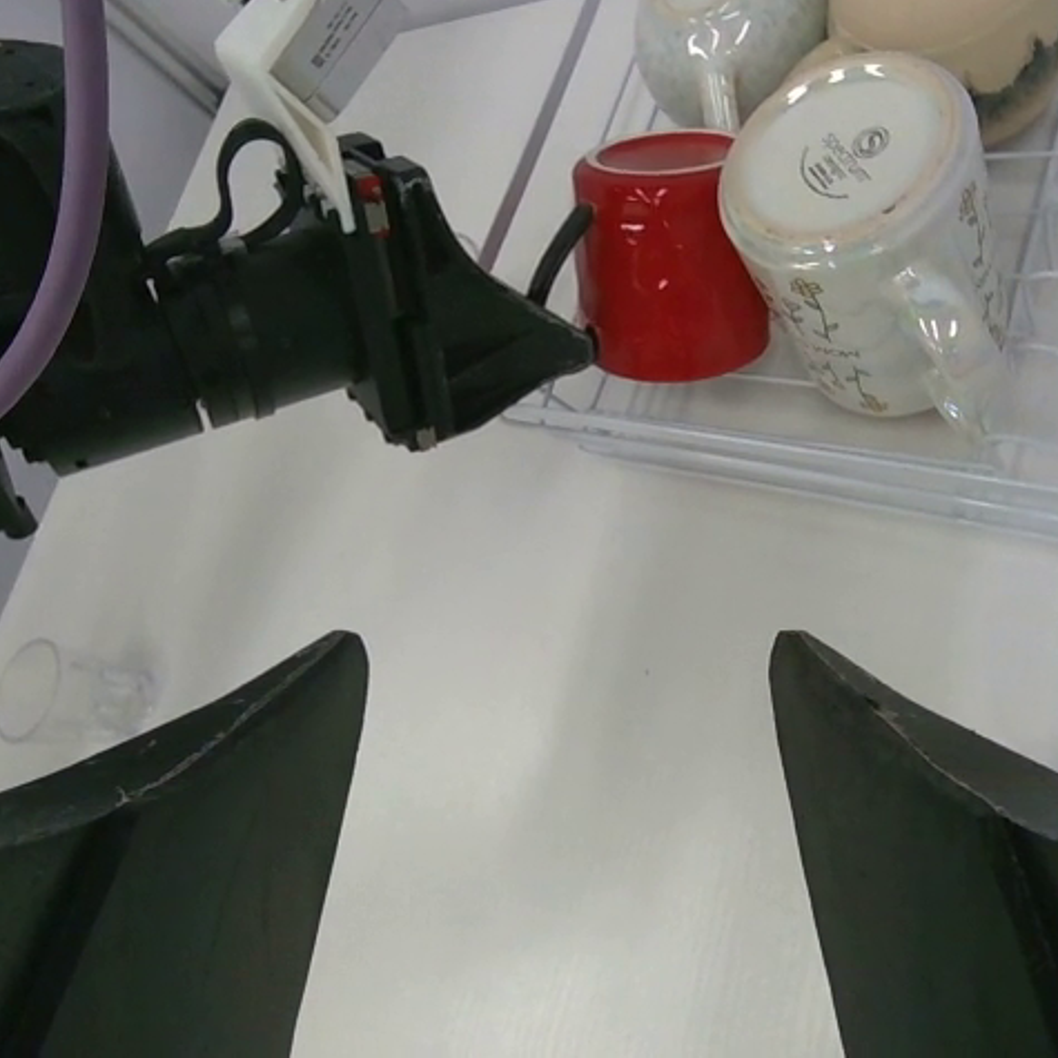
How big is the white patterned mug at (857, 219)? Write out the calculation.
Real size ≈ 13.6 cm
Endpoints: (833, 64), (888, 416)
Size in pixels = √((888 − 833)² + (416 − 64)²) = 356 px
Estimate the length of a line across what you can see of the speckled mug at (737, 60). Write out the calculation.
Real size ≈ 7.6 cm
Endpoints: (638, 60), (796, 60)
Size in pixels = 796 − 638 = 158 px
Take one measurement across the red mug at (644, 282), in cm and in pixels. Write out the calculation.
Real size ≈ 10.4 cm
Endpoints: (616, 142), (665, 382)
Size in pixels = √((665 − 616)² + (382 − 142)²) = 245 px
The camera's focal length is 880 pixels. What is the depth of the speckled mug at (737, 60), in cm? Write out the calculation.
Depth = focal length × real size ÷ size in pixels = 880 × 7.6 ÷ 158 = 42.3 cm
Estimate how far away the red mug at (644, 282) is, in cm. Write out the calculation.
Depth = focal length × real size ÷ size in pixels = 880 × 10.4 ÷ 245 = 37.4 cm
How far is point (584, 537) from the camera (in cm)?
45.7
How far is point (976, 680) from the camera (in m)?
0.35
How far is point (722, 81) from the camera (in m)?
0.39
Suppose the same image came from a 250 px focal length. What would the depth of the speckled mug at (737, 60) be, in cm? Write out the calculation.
Depth = focal length × real size ÷ size in pixels = 250 × 7.6 ÷ 158 = 12.0 cm
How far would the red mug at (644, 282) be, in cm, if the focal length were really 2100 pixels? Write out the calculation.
Depth = focal length × real size ÷ size in pixels = 2100 × 10.4 ÷ 245 = 89.1 cm
